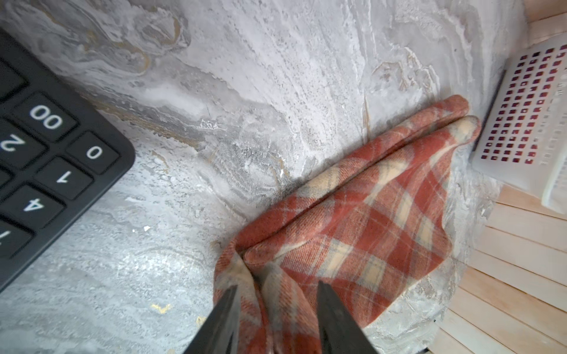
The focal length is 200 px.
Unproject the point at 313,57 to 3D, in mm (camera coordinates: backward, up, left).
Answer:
(-165, 96, -30)

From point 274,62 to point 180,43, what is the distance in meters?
0.064

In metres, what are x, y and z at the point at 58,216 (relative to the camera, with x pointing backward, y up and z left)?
(-0.097, -0.016, 0.108)

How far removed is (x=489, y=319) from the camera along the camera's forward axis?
0.529 m

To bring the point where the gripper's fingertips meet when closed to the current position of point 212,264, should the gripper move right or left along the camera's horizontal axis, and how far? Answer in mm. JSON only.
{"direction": "left", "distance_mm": 56}

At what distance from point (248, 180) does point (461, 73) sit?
338 millimetres

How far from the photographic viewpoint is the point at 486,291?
537 millimetres

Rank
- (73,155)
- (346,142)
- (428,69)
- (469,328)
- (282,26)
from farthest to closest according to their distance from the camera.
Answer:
1. (469,328)
2. (428,69)
3. (346,142)
4. (282,26)
5. (73,155)

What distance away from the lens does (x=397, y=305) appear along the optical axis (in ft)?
1.265

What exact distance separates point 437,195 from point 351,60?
0.255 meters

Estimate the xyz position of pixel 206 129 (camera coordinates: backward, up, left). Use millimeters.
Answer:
(-140, 34, 51)

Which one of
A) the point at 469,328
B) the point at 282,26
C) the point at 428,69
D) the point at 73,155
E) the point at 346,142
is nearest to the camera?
the point at 73,155

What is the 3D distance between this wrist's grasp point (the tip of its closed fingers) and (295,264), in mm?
105

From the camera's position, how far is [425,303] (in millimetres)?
458

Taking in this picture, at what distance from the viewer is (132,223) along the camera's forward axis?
13.4cm

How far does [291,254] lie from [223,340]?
0.414 ft

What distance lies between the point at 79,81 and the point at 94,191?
2.19 inches

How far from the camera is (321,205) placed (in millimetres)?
181

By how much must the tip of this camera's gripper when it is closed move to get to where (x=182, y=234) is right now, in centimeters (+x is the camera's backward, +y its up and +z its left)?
(-5.6, 1.3, 7.3)

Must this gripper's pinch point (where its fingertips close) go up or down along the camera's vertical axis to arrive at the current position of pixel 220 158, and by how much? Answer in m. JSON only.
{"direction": "up", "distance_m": 0.067}

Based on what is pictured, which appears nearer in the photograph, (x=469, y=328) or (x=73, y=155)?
(x=73, y=155)

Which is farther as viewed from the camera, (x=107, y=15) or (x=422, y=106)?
(x=422, y=106)

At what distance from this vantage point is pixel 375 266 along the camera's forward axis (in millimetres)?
268

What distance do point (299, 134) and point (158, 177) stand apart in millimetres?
114

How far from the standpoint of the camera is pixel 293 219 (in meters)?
0.174

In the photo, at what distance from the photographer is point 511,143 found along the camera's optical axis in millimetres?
311

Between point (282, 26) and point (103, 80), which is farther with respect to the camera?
point (282, 26)
